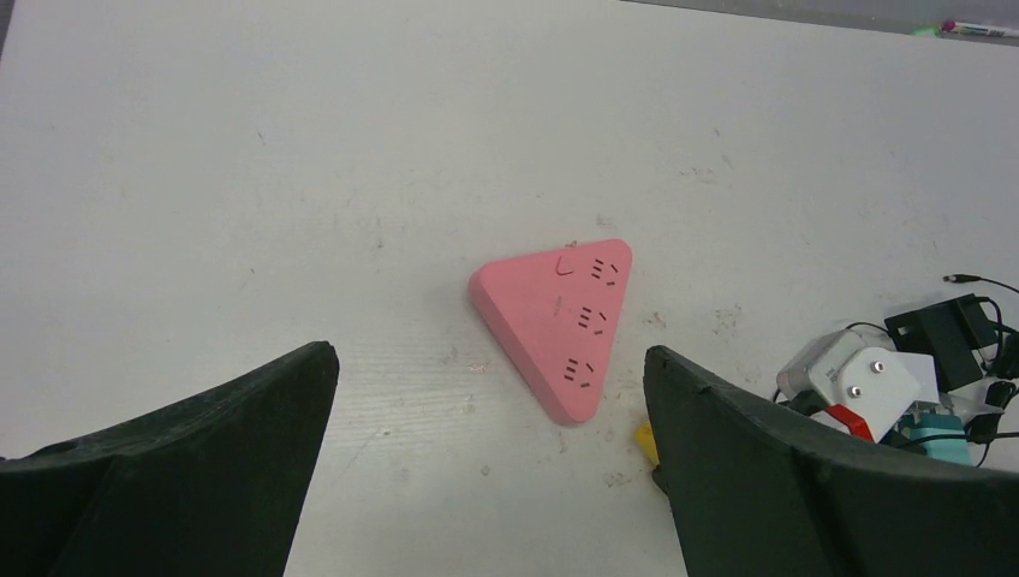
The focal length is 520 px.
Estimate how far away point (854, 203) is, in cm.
52.4
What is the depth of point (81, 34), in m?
0.423
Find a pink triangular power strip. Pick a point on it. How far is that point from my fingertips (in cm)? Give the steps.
Where the fingertips would meet: at (488, 354), depth ≈ 14.9 cm
Pink triangular power strip: at (546, 295), depth ≈ 38.5 cm
Ahead = object depth − fingertip depth = 38.5 − 14.9 = 23.6 cm
Right of the fingertips ≈ 3.4 cm
Down from the fingertips ≈ -1.7 cm
Total distance = √(ahead² + right² + down²) = √(23.6² + 3.4² + (-1.7)²) = 23.9 cm
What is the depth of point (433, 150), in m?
0.451
